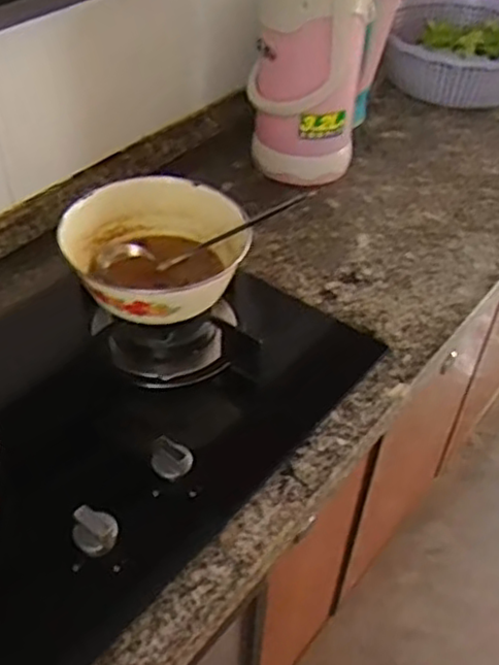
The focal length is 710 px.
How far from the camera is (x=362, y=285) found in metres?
0.977

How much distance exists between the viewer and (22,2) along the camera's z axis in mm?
869

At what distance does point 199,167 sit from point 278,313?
32.7 centimetres

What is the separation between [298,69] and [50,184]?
1.301ft

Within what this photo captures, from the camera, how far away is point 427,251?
3.440ft

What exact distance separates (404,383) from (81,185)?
1.847 feet

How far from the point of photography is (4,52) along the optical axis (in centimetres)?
88.9

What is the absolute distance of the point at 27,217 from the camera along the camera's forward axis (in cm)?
100.6

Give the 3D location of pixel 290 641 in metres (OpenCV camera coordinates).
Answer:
(0.071, 0.536, 1.208)

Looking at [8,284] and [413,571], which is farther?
[413,571]

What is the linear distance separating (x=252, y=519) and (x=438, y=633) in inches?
36.12

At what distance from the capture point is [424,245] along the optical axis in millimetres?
1059

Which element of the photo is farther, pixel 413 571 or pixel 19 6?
pixel 413 571

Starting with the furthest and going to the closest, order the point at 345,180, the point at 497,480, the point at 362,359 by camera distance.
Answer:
the point at 497,480 > the point at 362,359 > the point at 345,180

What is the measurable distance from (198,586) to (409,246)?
2.032 ft

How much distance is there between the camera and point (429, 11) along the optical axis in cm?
153.3

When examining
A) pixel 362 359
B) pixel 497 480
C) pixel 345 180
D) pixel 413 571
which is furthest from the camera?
pixel 497 480

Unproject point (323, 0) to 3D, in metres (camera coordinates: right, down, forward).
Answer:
(0.099, -0.444, 0.983)

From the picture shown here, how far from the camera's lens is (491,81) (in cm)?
134.1

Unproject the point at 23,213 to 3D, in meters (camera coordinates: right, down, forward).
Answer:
(-0.315, -0.164, 1.002)

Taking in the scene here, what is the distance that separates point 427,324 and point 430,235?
8.34 inches

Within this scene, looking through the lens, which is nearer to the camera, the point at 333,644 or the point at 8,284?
the point at 8,284

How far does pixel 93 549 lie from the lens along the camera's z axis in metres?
0.637
